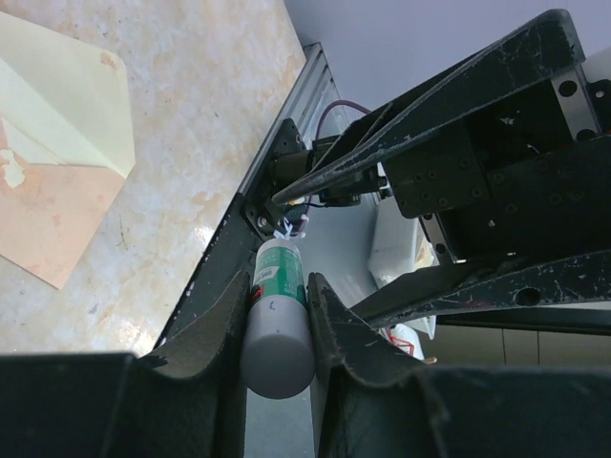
For this image, determine the depth of the point at 37,143.
A. 28.8 centimeters B. 19.5 centimeters
A. 28.8 centimeters

For this image, determine the depth of the point at 419,241.
A. 57.9 centimeters B. 38.6 centimeters C. 86.9 centimeters D. 25.8 centimeters
C. 86.9 centimeters

For this image, determine the depth of the point at 52,108.
A. 16.6 centimeters B. 9.2 centimeters C. 30.0 centimeters D. 54.3 centimeters
C. 30.0 centimeters

For this image, determine the depth of the point at 561,170.
A. 38.3 centimeters B. 25.5 centimeters C. 16.9 centimeters
C. 16.9 centimeters

For this image, determine the depth of the point at 274,281.
A. 13.5 centimeters B. 29.4 centimeters
A. 13.5 centimeters

For this image, determine the depth of the point at 438,426.
A. 2.2 centimeters B. 1.3 centimeters C. 3.9 centimeters D. 6.7 centimeters
C. 3.9 centimeters

